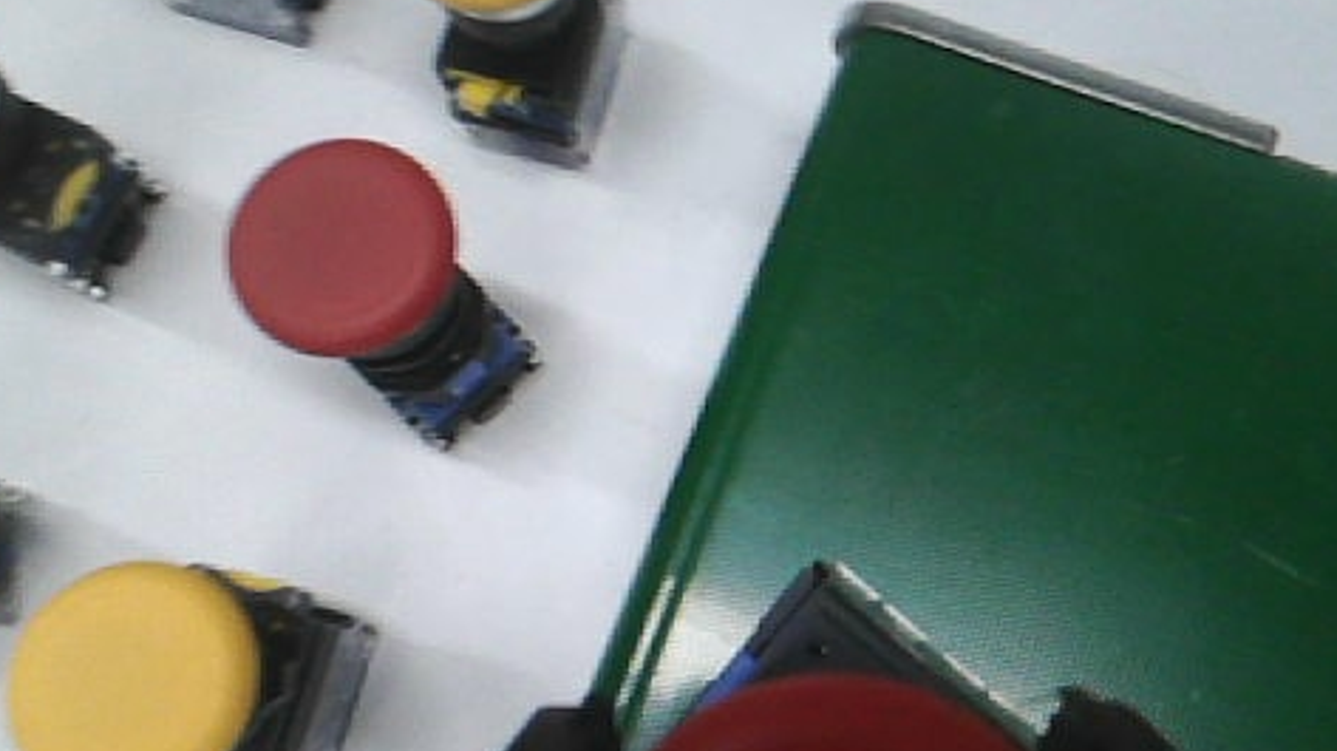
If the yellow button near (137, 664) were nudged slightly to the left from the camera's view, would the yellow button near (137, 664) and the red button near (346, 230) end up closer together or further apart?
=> further apart
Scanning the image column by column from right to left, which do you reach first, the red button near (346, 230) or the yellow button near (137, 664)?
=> the red button
